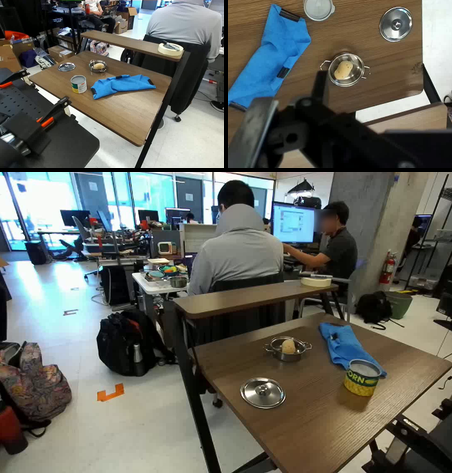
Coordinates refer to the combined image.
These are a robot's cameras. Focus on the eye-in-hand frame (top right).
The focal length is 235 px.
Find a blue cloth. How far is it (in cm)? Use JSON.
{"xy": [271, 56], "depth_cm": 57.5}
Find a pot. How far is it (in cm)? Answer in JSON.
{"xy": [359, 68], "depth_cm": 67.5}
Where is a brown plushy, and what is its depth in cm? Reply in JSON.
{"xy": [343, 70], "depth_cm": 65.2}
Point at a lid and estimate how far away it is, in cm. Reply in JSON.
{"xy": [396, 24], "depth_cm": 65.4}
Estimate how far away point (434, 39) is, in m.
1.432
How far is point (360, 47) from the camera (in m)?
0.658
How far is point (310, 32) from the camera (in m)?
0.611
